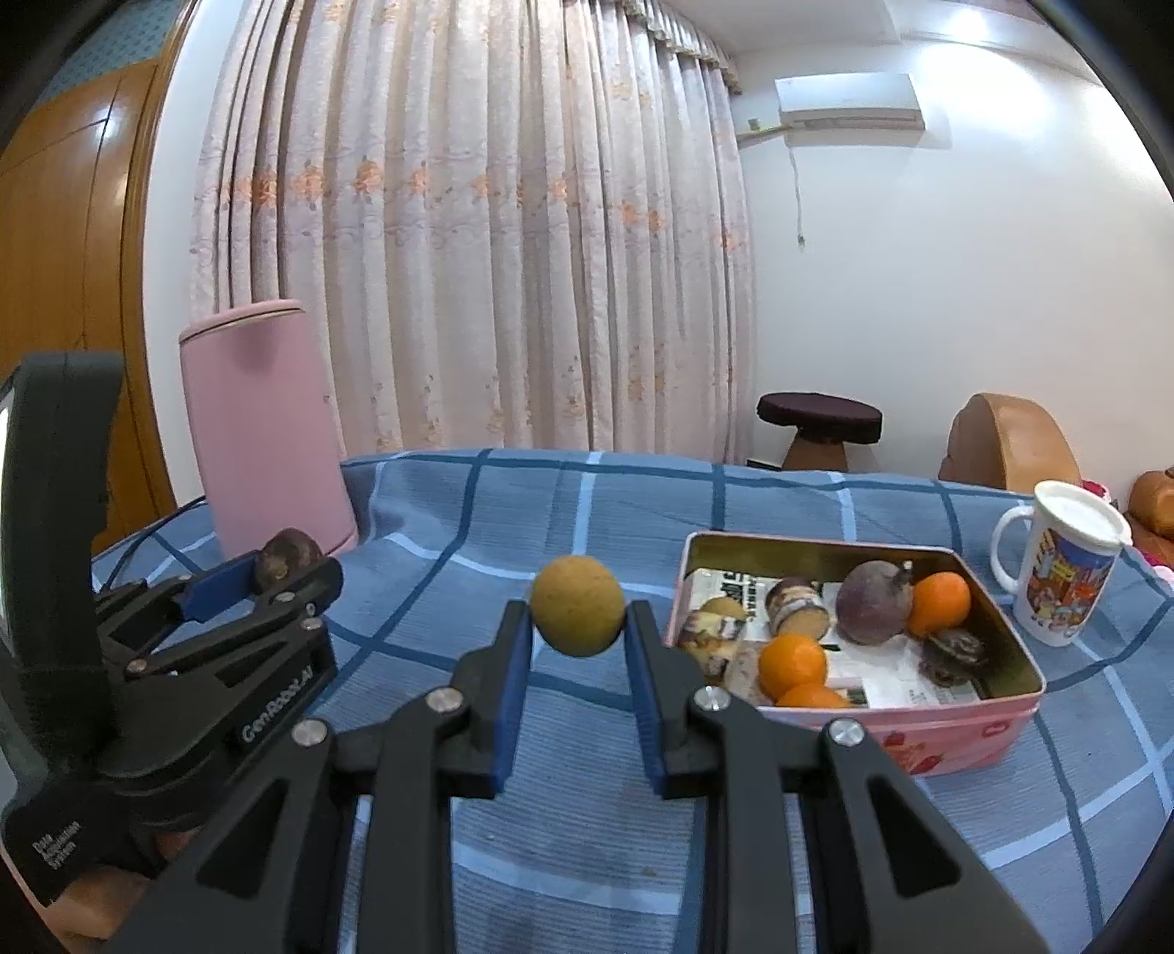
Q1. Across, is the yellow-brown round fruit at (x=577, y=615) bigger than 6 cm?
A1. no

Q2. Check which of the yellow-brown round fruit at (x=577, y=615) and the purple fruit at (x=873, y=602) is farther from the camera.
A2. the purple fruit

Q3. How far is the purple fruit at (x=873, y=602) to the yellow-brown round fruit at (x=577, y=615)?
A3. roughly 19.7 cm

